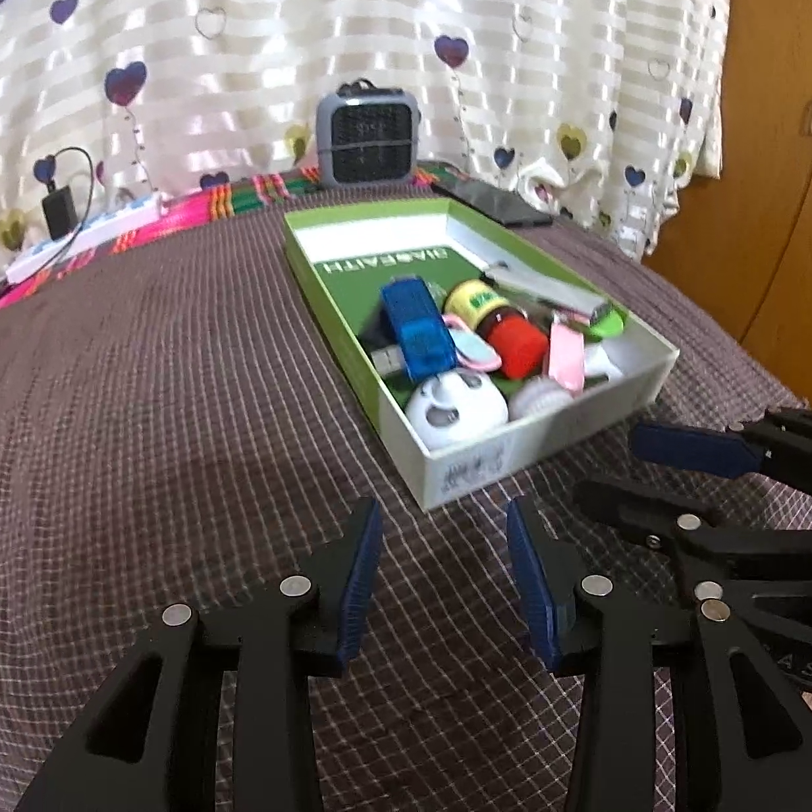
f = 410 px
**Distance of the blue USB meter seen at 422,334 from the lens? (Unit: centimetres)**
16.9 cm

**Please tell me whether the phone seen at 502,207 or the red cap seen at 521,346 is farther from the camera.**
the phone

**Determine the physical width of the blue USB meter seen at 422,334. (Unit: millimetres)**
22 mm

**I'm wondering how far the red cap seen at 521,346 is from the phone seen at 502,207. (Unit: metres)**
0.285 m

